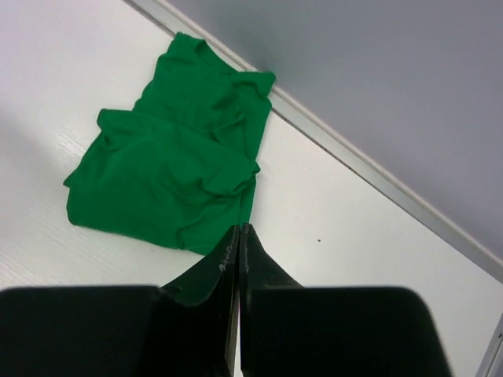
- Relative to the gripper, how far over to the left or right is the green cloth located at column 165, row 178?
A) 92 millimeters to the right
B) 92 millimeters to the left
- B
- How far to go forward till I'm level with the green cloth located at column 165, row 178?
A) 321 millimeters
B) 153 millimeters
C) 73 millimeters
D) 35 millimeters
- B
